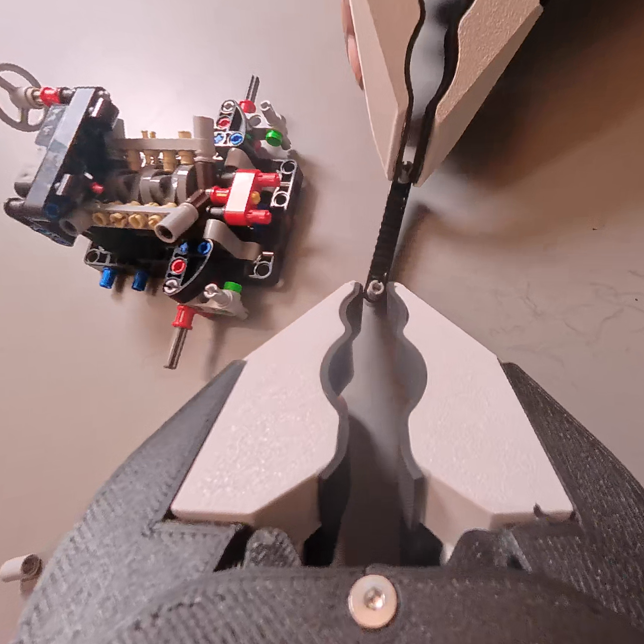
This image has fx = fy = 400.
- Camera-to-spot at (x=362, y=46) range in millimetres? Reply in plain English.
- Approximately 131 millimeters.
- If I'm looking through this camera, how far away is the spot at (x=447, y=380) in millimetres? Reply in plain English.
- That's 87 millimeters.
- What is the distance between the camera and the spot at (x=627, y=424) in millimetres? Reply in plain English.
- Estimated at 122 millimeters.
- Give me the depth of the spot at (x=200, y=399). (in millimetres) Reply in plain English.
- Close to 89 millimeters.
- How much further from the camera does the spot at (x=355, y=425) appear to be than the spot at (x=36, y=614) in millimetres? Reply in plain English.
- About 89 millimeters further away.
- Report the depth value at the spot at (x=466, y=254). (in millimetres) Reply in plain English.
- The camera is 155 millimeters from the spot at (x=466, y=254).
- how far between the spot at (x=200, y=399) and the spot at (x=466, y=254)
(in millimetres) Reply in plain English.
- ~114 millimeters
